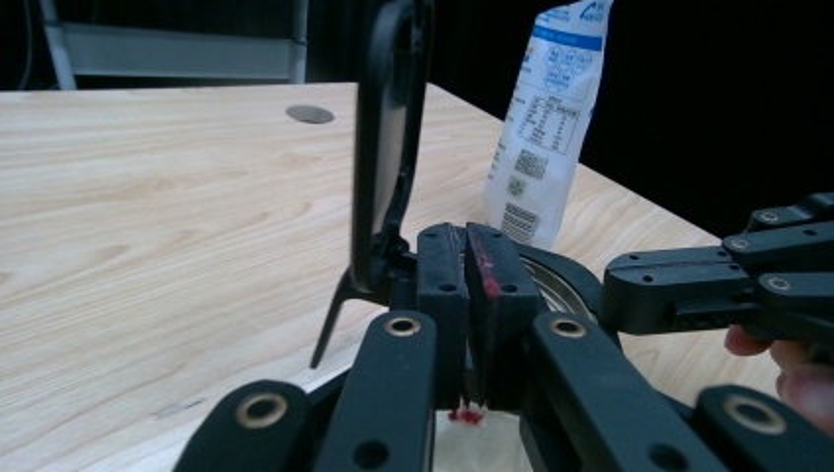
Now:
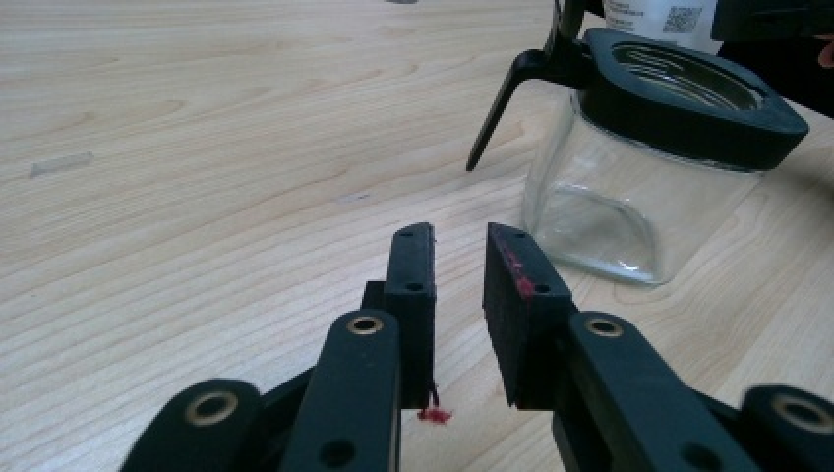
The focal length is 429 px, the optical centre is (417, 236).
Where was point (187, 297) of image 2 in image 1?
out of view
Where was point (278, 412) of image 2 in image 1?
on the gripper
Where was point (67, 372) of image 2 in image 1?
out of view
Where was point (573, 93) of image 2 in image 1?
hidden
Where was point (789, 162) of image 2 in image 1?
hidden
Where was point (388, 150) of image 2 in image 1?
[245, 328]
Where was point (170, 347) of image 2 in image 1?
out of view
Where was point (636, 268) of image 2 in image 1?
out of view
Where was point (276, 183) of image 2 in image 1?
[87, 394]
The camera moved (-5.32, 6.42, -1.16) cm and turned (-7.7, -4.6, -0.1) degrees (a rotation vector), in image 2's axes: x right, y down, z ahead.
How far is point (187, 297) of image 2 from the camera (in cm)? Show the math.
Match in image 1: out of view, so can't triangulate
Estimated depth ≈ 14.9 cm
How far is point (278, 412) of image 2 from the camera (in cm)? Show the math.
Match in image 1: it moves with the camera, so can't triangulate
Estimated depth ≈ 6.2 cm
